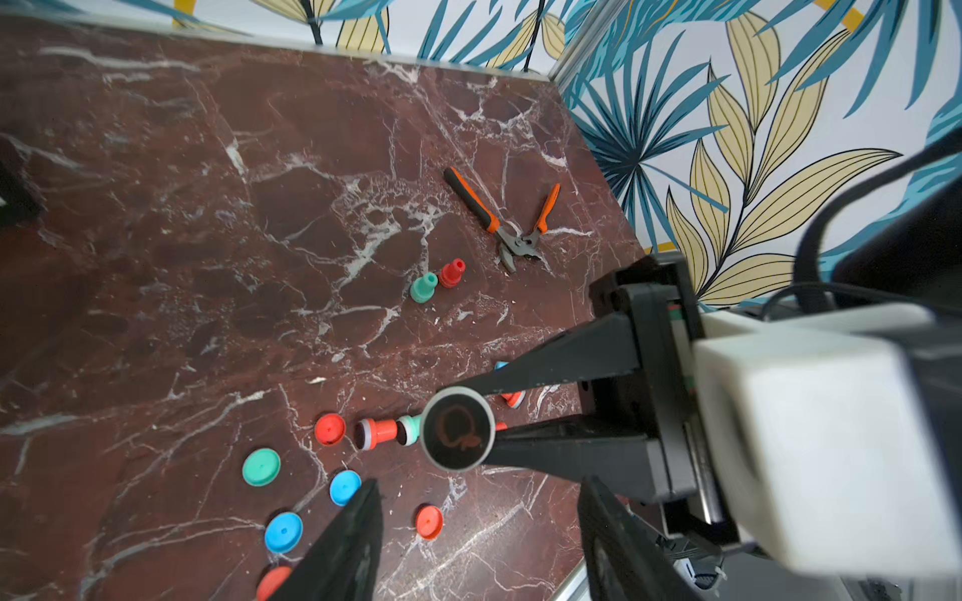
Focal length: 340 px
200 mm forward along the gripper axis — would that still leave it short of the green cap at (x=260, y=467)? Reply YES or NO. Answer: NO
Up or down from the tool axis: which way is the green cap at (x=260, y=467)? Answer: down
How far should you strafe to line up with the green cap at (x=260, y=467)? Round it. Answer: left by 19 cm
